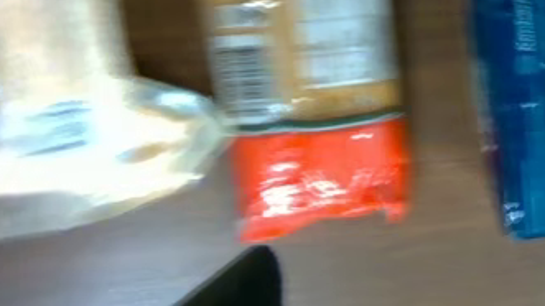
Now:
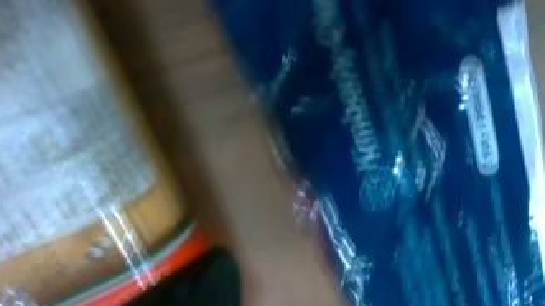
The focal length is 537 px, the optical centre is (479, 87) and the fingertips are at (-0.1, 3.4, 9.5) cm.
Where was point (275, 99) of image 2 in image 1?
[481, 9]
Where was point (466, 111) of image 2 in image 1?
out of view
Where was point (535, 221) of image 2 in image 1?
out of view
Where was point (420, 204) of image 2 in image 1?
[544, 77]
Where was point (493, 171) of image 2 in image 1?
out of view
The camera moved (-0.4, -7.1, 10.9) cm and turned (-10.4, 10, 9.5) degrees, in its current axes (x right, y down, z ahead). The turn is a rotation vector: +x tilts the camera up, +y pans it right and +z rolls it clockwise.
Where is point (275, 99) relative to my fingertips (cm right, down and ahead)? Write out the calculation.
In image 1: (481, 9)
Lens distortion: small
With the camera's turn undone = (481, 9) rotated by (10.4, -10, -9.5) degrees = (362, -88)
Parallax in y = -88 - 99 = -187 px
Pixels from centre = -88 - 87 = -175 px
Depth = (focal length * move down - pixels from centre * move ahead) / parallax = (537 * (-7.1) - (-175) * 10.9) / (-187) = (-3812.7 - (-1907.5)) / (-187) = -1905.2 / (-187) = 10.2 cm
Right of the camera = (x - centre x) * depth / focal length = (275 - 479) * 10.2 / 537 = -3.9 cm
Down from the camera = (y - centre y) * depth / focal length = (99 - 87) * 10.2 / 537 = 0.2 cm
Offset = (right, down, depth) - fingertips = (-3.9, 0.2, 10.2) - (-0.1, 3.4, 9.5) = (-3.8, -3.2, 0.7) cm
Between the fingers? no
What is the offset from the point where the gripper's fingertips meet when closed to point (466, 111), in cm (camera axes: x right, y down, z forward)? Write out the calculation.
In image 1: out of view, so can't triangulate
Depth by eye ≈ 11.1 cm
Right of the camera = (x - centre x) * depth / focal length = (466 - 479) * 11.1 / 537 = -0.3 cm
Down from the camera = (y - centre y) * depth / focal length = (111 - 87) * 11.1 / 537 = 0.5 cm
Offset = (right, down, depth) - fingertips = (-0.3, 0.5, 11.1) - (-0.1, 3.4, 9.5) = (-0.2, -2.9, 1.6) cm
Between the fingers? no
